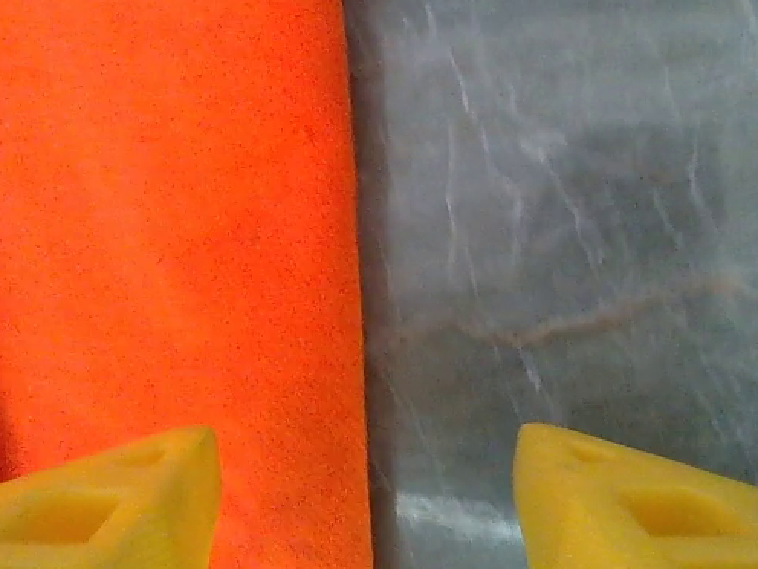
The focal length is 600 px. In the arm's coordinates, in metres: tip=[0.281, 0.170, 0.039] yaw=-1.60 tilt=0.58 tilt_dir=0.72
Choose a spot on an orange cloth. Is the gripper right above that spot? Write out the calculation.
Orange cloth: at (115, 259)
Where the gripper would land: (417, 404)
Error right in the picture ≈ -0.072 m
Error up in the picture ≈ 0.026 m
Picture right, in the arm's axes = (cos(yaw), sin(yaw)) = (cos(-1.60), sin(-1.60)) = (-0.029, -1.000)
Picture up, in the arm's axes = (-sin(yaw), cos(yaw)) = (1.000, -0.029)
Move = error right * picture right + error up * picture up = -0.072 * (-0.029, -1.000) + 0.026 * (1.000, -0.029) = (0.028, 0.071) m
Goal = tip + move = (0.281, 0.170) + (0.028, 0.071) = (0.309, 0.241) m
Length of the move = sqrt(0.028^2 + 0.071^2) = 0.076 m
Lined up (within 0.02 m)? 0.076 >= 0.02, so no
